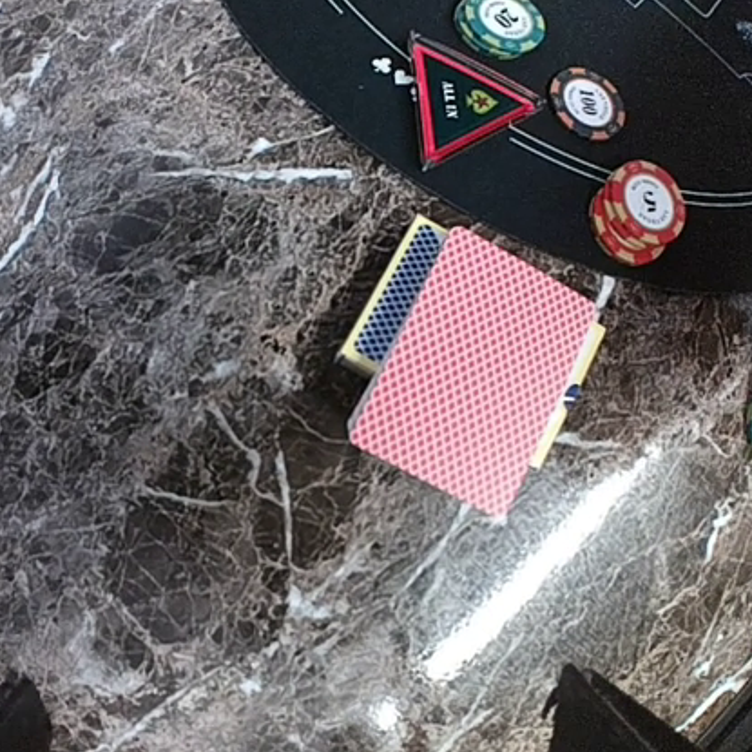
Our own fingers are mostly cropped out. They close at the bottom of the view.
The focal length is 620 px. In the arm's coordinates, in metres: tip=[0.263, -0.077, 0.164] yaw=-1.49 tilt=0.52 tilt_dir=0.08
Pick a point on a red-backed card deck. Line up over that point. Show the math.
Red-backed card deck: at (455, 410)
Going straight down, the gripper lands at: (297, 561)
Gap right in the picture ≈ 0.056 m
Gap up in the picture ≈ 0.058 m
Picture right, in the arm's axes = (cos(yaw), sin(yaw)) = (cos(-1.49), sin(-1.49)) = (0.081, -0.997)
Picture up, in the arm's axes = (-sin(yaw), cos(yaw)) = (0.997, 0.081)
Move = gap right × picture right + gap up × picture up = 0.056 × (0.081, -0.997) + 0.058 × (0.997, 0.081) = (0.062, -0.051) m
New position = tip + move = (0.263, -0.077) + (0.062, -0.051) = (0.325, -0.128) m
Length of the move = √(0.062² + (-0.051)²) = 0.080 m
Lined up to begin with (within 0.02 m)? 0.080 ≥ 0.02, so no
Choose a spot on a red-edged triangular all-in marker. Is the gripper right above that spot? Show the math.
Red-edged triangular all-in marker: at (468, 102)
Going straight down, the gripper lands at: (297, 561)
Gap right in the picture ≈ 0.080 m
Gap up in the picture ≈ 0.196 m
Picture right, in the arm's axes = (cos(yaw), sin(yaw)) = (cos(-1.49), sin(-1.49)) = (0.081, -0.997)
Picture up, in the arm's axes = (-sin(yaw), cos(yaw)) = (0.997, 0.081)
Move = gap right × picture right + gap up × picture up = 0.080 × (0.081, -0.997) + 0.196 × (0.997, 0.081) = (0.202, -0.064) m
New position = tip + move = (0.263, -0.077) + (0.202, -0.064) = (0.465, -0.141) m
Length of the move = √(0.202² + (-0.064)²) = 0.212 m
Lined up (within 0.02 m)? 0.212 ≥ 0.02, so no
